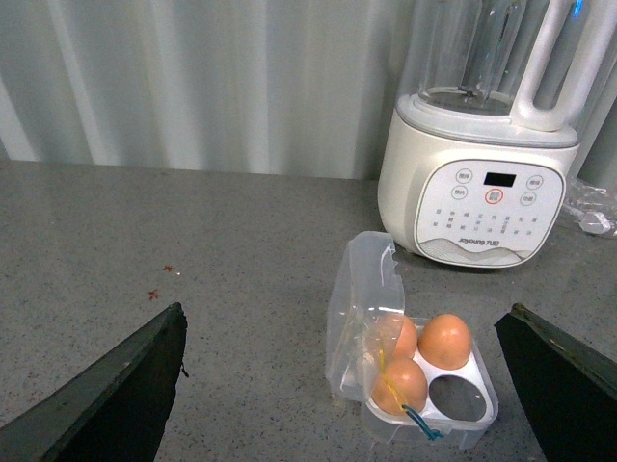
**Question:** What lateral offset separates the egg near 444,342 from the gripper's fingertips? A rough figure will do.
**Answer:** From here, 10 centimetres right.

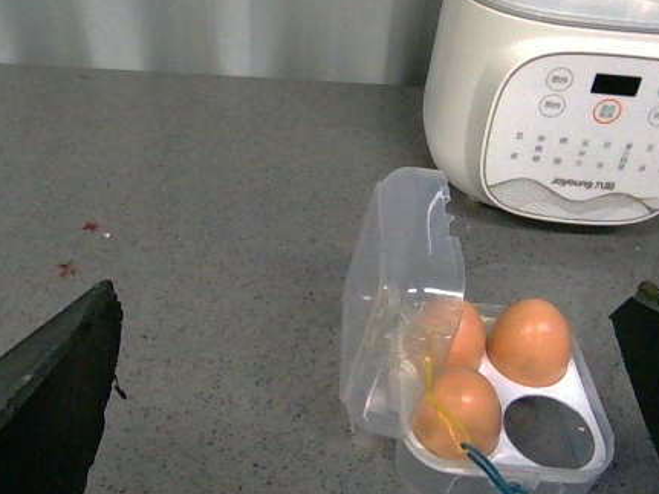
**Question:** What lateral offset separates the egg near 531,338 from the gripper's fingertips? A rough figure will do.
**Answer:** From here, 10 centimetres right.

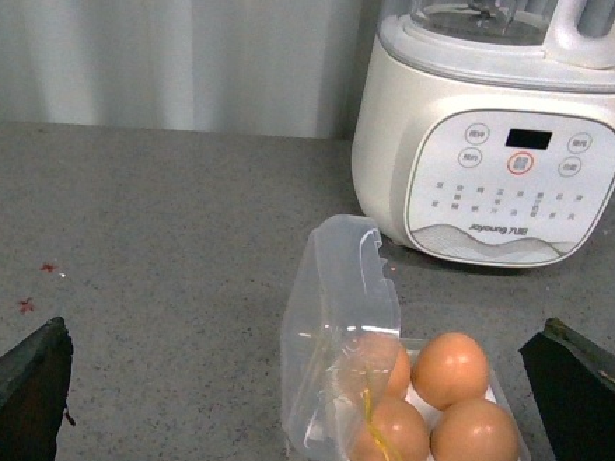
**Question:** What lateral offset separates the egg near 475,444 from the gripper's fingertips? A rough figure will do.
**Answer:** From here, 10 centimetres right.

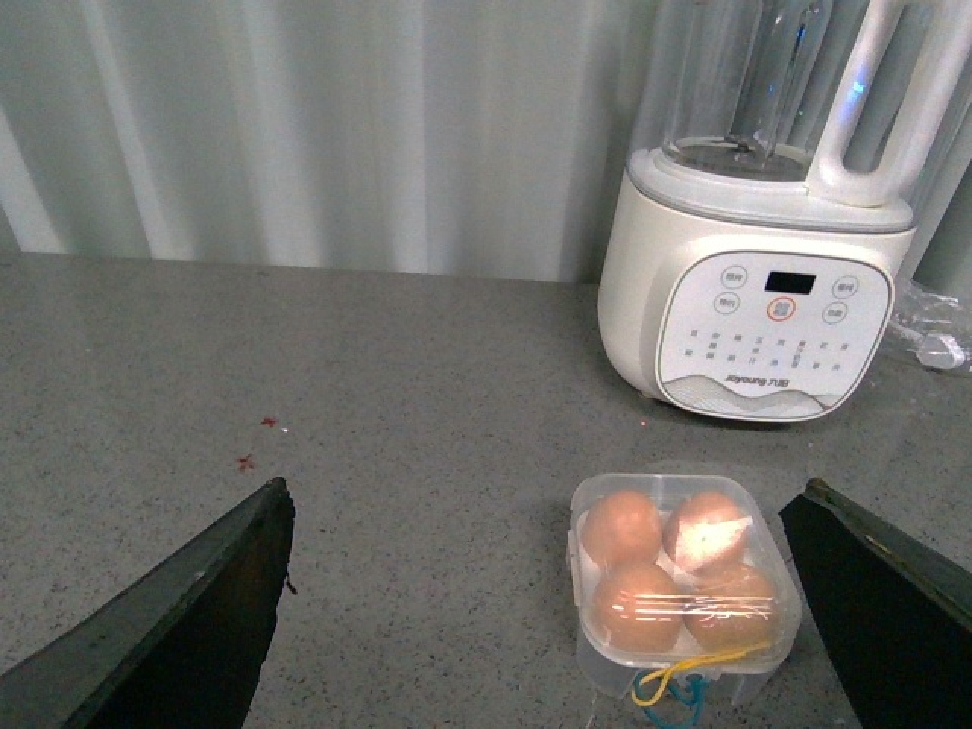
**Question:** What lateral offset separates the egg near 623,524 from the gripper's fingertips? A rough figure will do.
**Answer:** From here, 6 centimetres right.

